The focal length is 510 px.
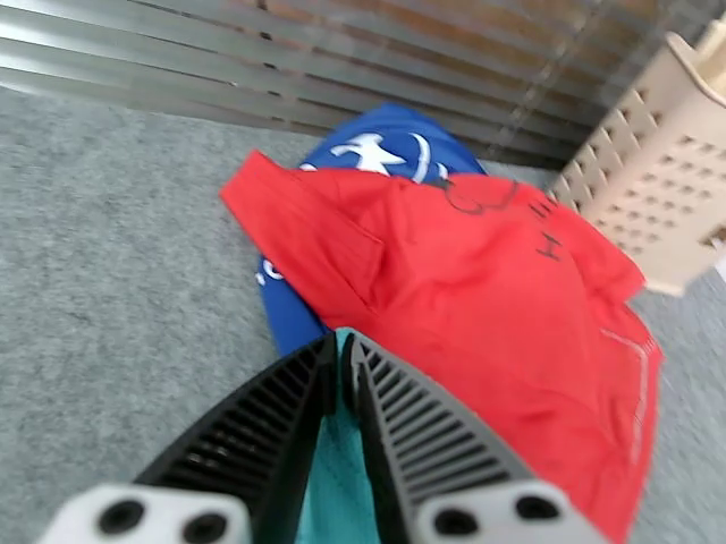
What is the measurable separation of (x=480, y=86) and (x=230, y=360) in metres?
0.332

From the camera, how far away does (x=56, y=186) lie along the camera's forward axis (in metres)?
0.276

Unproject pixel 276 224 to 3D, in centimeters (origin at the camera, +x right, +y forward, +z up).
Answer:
(-4.4, 28.6, 2.4)

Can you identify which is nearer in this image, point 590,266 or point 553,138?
point 590,266

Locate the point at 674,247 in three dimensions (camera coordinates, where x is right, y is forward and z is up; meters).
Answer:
(0.255, 0.411, 0.016)

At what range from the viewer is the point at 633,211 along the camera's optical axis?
377 mm

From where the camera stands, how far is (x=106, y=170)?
11.61 inches

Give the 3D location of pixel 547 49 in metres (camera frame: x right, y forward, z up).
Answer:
(0.165, 0.444, 0.187)

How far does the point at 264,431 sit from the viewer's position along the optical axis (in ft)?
0.316

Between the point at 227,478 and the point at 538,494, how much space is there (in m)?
0.048

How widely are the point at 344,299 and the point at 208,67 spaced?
21.5 centimetres

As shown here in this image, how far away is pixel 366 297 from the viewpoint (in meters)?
0.273

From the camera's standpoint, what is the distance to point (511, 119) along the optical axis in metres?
0.497

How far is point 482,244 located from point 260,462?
0.238m

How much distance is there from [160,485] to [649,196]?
1.252 ft

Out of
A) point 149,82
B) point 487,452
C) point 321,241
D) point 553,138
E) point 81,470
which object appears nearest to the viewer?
point 487,452

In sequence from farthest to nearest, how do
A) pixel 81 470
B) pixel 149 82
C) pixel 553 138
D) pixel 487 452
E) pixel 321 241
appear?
1. pixel 553 138
2. pixel 149 82
3. pixel 321 241
4. pixel 81 470
5. pixel 487 452

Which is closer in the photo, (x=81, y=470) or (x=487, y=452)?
(x=487, y=452)

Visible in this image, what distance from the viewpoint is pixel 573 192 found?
1.330 ft

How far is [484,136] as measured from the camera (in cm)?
50.4

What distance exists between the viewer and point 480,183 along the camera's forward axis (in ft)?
1.121

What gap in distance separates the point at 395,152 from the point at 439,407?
0.258 meters

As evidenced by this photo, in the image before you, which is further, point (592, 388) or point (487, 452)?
point (592, 388)
